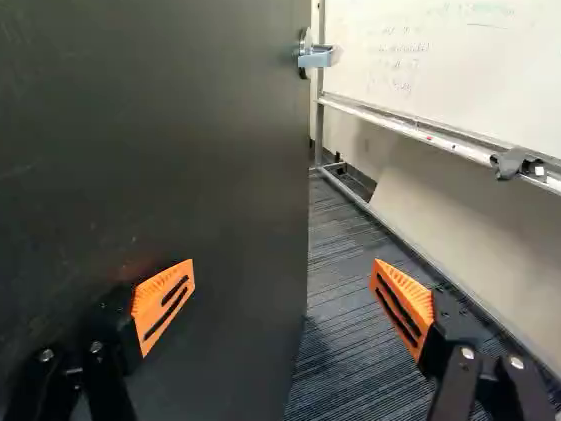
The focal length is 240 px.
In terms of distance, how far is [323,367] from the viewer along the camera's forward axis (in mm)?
899

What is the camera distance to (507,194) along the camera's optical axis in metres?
0.900

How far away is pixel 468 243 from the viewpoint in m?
1.074

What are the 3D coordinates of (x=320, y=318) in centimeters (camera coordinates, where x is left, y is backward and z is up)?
(-17.8, -106.6, -48.6)

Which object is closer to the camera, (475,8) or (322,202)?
(475,8)

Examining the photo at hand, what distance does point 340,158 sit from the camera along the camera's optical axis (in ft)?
7.494

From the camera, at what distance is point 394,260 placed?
4.390ft

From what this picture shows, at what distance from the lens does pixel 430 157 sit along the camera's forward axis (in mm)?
1199

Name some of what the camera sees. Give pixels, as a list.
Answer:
- handle [318, 55]

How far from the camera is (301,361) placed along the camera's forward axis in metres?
0.918

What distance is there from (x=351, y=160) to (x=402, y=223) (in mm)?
867

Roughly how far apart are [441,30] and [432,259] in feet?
3.279

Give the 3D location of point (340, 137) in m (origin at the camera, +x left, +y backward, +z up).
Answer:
(-0.547, -2.206, 0.673)

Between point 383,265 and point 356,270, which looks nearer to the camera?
point 383,265

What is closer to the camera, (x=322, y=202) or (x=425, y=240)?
(x=425, y=240)

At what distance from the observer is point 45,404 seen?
0.082 meters

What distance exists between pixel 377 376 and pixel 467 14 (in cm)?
128.0

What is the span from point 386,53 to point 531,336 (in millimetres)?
1320
